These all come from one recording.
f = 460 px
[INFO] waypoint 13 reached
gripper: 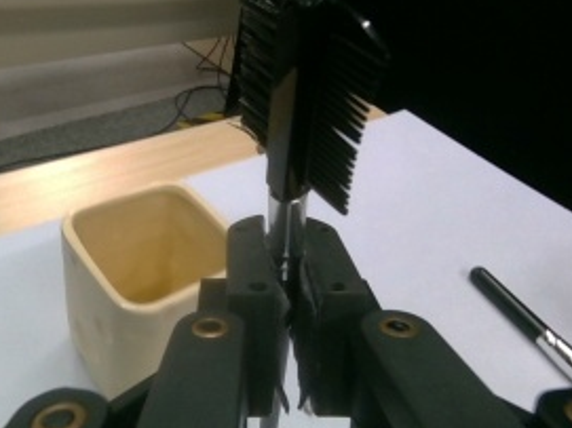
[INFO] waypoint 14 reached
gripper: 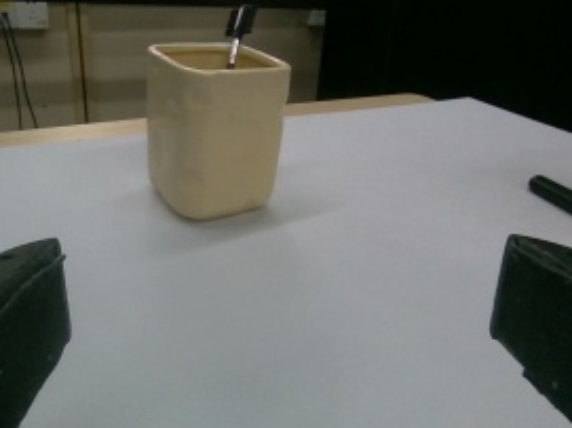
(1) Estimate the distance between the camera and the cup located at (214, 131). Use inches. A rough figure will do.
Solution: 11 in
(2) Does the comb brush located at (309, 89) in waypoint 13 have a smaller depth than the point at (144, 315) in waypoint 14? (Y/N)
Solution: Y
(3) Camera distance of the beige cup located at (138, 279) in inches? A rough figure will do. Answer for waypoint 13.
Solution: 12 in
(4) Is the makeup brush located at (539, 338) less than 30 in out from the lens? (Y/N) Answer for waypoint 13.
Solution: Y
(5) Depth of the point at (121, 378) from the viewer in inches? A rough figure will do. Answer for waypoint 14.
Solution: 8 in
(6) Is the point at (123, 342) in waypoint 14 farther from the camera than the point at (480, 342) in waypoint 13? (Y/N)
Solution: N
